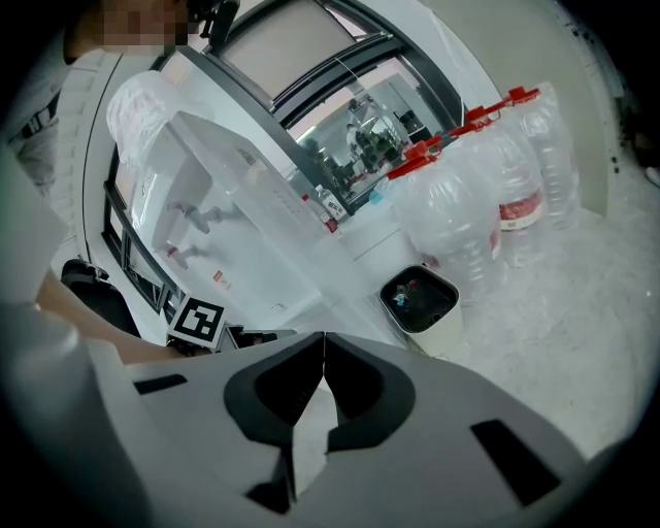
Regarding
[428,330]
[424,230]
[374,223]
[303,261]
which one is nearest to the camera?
[303,261]

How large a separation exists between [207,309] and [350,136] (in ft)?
3.791

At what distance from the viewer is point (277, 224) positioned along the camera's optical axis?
0.730ft

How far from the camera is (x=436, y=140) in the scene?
319 millimetres

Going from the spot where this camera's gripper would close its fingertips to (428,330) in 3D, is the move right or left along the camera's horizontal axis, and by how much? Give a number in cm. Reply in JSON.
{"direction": "right", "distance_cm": 24.4}

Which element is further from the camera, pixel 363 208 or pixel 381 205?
pixel 363 208

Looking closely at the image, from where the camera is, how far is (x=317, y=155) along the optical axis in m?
0.887

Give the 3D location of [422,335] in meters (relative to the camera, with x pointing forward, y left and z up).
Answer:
(0.323, -0.229, -0.186)

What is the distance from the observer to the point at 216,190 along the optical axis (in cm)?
21.9

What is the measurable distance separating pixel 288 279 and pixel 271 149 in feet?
2.442

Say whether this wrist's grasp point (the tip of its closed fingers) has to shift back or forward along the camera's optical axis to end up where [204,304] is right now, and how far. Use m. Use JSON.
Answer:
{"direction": "forward", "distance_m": 0.066}

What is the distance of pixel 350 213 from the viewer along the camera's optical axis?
771 mm

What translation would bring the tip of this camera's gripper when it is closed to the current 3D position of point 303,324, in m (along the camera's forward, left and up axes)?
(0.184, 0.041, -0.075)

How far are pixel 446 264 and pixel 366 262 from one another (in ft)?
0.977

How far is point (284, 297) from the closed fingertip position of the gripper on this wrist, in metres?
0.217

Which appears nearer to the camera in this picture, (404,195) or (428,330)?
(428,330)

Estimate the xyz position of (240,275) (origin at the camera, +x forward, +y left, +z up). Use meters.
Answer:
(0.291, 0.176, -0.034)

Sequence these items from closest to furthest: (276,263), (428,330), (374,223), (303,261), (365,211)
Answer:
(303,261)
(276,263)
(428,330)
(374,223)
(365,211)

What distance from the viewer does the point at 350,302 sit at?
278 mm

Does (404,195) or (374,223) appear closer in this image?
(404,195)

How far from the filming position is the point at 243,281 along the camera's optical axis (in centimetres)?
29.5

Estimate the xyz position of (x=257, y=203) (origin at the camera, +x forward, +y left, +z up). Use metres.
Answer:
(0.207, 0.102, 0.080)

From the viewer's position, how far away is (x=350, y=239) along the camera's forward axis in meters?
0.592

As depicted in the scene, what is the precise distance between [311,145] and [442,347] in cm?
116.6

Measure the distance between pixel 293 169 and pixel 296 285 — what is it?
2.151 ft

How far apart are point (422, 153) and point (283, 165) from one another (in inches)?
25.32

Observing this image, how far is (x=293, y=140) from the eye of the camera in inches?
25.50
